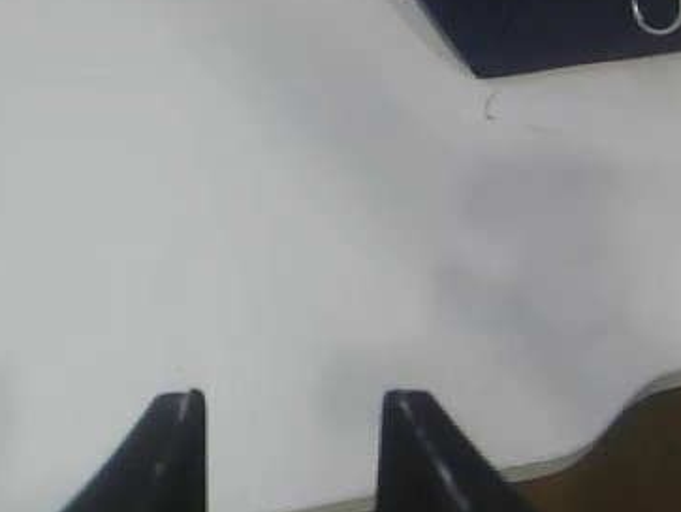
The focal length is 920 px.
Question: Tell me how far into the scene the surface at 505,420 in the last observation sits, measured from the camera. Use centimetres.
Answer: It's roughly 31.7 cm from the lens.

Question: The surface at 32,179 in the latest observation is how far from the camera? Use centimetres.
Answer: The surface at 32,179 in the latest observation sits about 35.0 cm away.

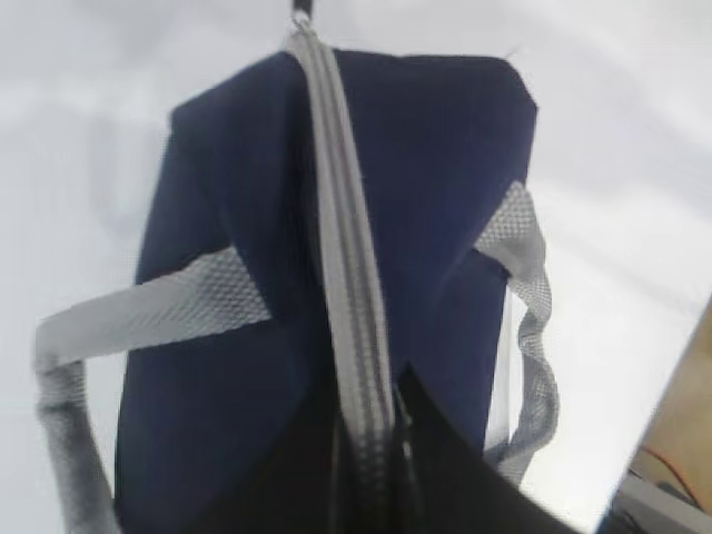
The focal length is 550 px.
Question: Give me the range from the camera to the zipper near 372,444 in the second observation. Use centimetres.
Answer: That's 9.4 cm.

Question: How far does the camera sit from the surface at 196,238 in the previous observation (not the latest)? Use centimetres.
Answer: Somewhere near 34.2 cm.

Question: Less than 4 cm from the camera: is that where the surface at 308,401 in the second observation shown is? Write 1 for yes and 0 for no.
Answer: 0

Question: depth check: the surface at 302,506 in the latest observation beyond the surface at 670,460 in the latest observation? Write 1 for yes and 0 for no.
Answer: 0

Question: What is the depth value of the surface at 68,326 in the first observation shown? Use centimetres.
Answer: I'd estimate 31.8 cm.

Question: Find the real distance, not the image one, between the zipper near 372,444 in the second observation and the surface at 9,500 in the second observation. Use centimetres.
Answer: Just about 32.2 cm.

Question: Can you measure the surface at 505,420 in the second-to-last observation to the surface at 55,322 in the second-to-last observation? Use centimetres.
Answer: Best guess: 15.7 cm.

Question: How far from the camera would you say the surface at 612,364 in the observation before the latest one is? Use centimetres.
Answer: Roughly 33.2 cm.

